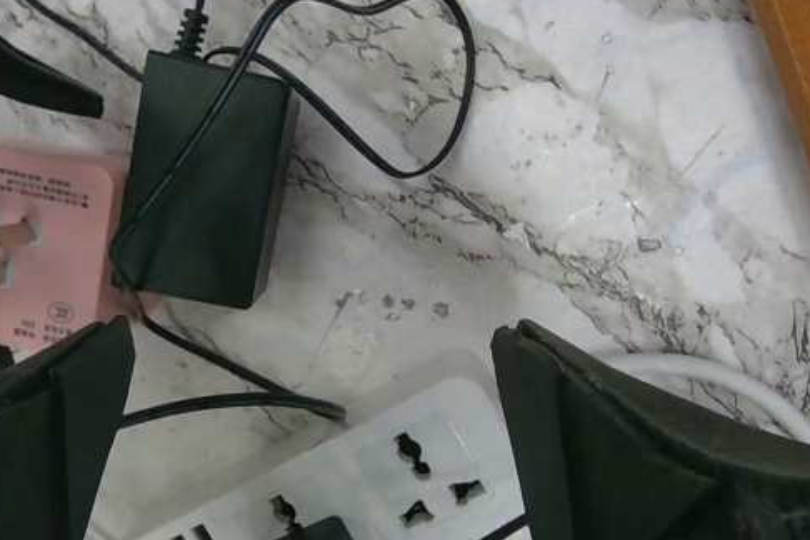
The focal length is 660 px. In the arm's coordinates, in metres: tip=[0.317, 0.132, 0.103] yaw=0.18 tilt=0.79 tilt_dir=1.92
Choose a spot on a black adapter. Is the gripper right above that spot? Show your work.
Black adapter: pixel (199, 247)
Going straight down, the gripper lands at: (368, 283)
Gap right in the picture ≈ -0.045 m
Gap up in the picture ≈ 0.017 m
Picture right, in the arm's axes = (cos(yaw), sin(yaw)) = (cos(0.18), sin(0.18)) = (0.984, 0.179)
Picture up, in the arm's axes = (-sin(yaw), cos(yaw)) = (-0.179, 0.984)
Move = gap right * picture right + gap up * picture up = -0.045 * (0.984, 0.179) + 0.017 * (-0.179, 0.984) = (-0.047, 0.009) m
Target = tip + move = (0.317, 0.132) + (-0.047, 0.009) = (0.270, 0.141) m
Distance to move = sqrt((-0.047)^2 + 0.009^2) = 0.048 m
Lined up (within 0.02 m)? 0.048 >= 0.02, so no
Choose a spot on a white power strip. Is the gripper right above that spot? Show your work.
White power strip: pixel (404, 507)
Going straight down, the gripper lands at: (368, 283)
Gap right in the picture ≈ 0.015 m
Gap up in the picture ≈ -0.070 m
Picture right, in the arm's axes = (cos(yaw), sin(yaw)) = (cos(0.18), sin(0.18)) = (0.984, 0.179)
Picture up, in the arm's axes = (-sin(yaw), cos(yaw)) = (-0.179, 0.984)
Move = gap right * picture right + gap up * picture up = 0.015 * (0.984, 0.179) + (-0.070) * (-0.179, 0.984) = (0.027, -0.066) m
Target = tip + move = (0.317, 0.132) + (0.027, -0.066) = (0.344, 0.066) m
Distance to move = sqrt(0.027^2 + (-0.066)^2) = 0.071 m
Lined up (within 0.02 m)? 0.071 >= 0.02, so no
